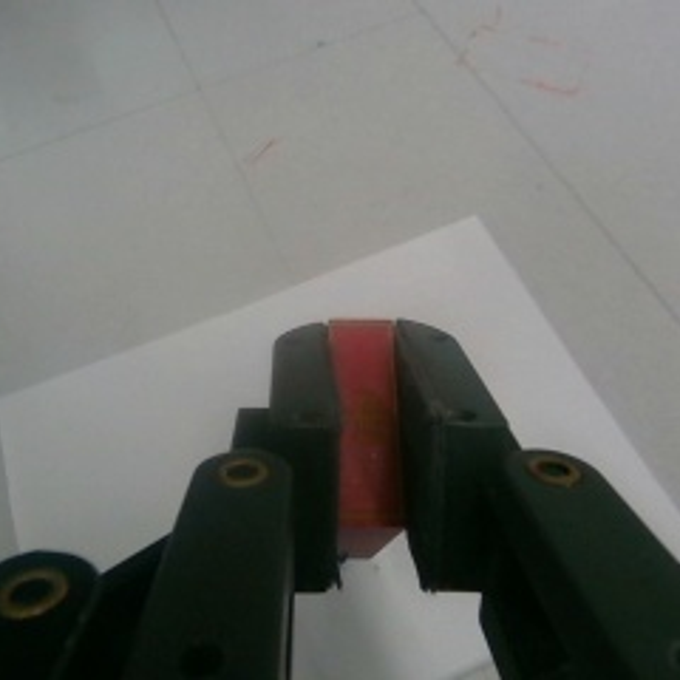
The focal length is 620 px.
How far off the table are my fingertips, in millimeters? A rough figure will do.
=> 50
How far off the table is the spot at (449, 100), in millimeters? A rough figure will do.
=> 0
